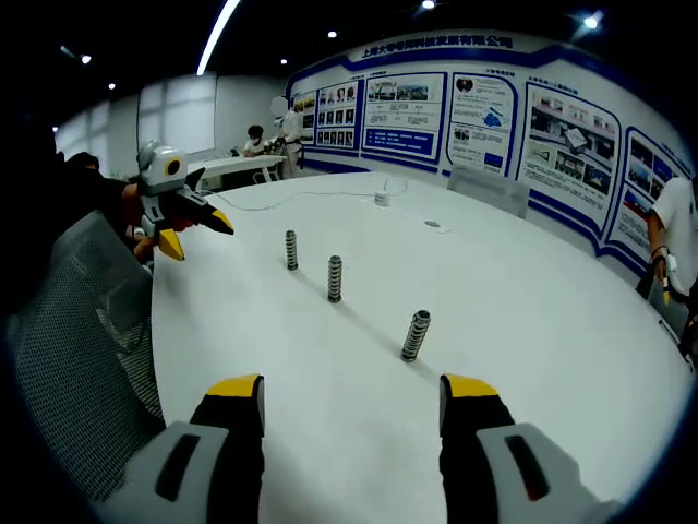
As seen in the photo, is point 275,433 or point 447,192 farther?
point 447,192

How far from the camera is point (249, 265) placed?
331 mm

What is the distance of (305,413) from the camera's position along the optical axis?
6.12 inches

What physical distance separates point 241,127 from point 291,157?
2.46 m

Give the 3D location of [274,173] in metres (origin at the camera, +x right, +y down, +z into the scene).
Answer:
(-0.900, -1.106, 2.360)

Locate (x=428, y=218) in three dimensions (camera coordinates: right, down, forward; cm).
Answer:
(19.8, -13.5, 57.8)

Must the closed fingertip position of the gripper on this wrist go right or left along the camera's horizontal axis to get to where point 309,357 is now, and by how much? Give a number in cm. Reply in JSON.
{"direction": "left", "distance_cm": 4.6}

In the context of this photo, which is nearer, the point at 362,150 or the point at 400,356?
the point at 400,356

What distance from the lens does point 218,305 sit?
0.25 meters

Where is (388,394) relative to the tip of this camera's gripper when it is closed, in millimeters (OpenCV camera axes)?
(27, 45, 50)

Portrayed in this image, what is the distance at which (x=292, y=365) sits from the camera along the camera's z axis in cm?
19.5

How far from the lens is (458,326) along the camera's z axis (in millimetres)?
249

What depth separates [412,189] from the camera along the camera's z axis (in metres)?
0.90

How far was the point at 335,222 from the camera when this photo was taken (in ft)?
1.65

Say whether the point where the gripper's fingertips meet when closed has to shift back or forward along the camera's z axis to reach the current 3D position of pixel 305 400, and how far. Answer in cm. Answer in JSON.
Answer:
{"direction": "forward", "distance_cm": 4.1}

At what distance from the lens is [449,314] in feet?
0.88

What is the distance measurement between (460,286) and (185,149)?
4943 millimetres

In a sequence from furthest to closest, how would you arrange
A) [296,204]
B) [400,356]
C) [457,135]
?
[457,135] → [296,204] → [400,356]

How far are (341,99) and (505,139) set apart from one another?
2411 millimetres

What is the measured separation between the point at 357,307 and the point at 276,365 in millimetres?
118

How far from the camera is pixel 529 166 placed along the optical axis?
1.40 metres

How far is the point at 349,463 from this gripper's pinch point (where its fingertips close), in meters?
0.08

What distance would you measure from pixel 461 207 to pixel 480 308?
0.58 meters

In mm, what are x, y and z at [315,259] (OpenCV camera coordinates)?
(-59, -17, 359)

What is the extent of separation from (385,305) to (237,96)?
5109mm

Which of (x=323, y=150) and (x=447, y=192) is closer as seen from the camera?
(x=447, y=192)

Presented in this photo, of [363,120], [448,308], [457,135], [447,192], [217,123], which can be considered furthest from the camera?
[217,123]
